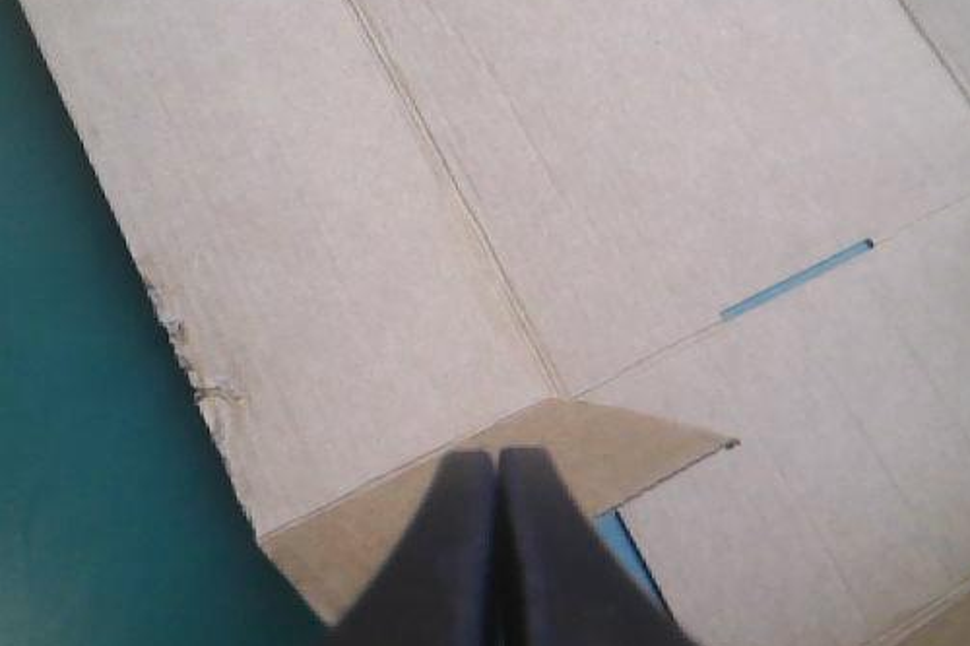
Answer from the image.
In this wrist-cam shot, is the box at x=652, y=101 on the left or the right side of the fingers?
Right.

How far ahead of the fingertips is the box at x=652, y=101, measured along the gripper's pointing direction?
Roughly 21.7 centimetres.

